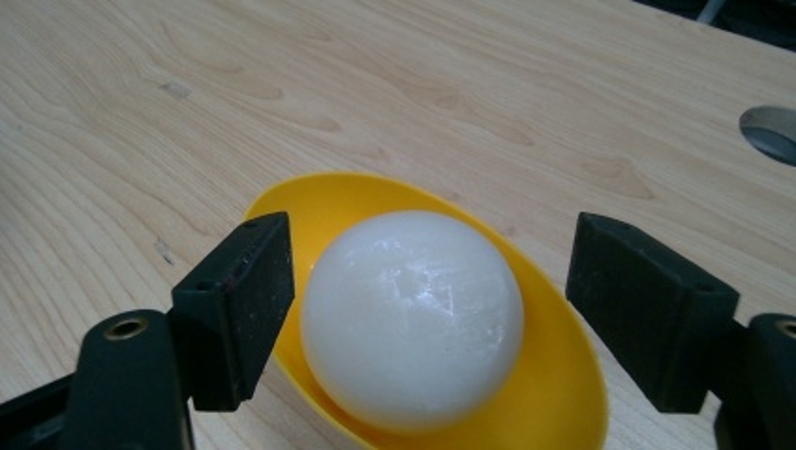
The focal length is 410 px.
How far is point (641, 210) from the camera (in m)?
0.20
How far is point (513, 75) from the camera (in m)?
0.26
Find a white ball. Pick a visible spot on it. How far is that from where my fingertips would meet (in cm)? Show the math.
Where the fingertips would meet: pixel (429, 248), depth ≈ 11.2 cm
White ball: pixel (413, 310), depth ≈ 11.0 cm
Forward = object depth - fingertip depth = 11.0 - 11.2 = -0.2 cm
Right of the fingertips ≈ -0.4 cm
Down from the fingertips ≈ 1.7 cm
Distance = √(forward² + right² + down²) = √((-0.2)² + (-0.4)² + 1.7²) = 1.8 cm
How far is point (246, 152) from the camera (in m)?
0.23
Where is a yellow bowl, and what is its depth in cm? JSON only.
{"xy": [545, 413], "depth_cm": 11.5}
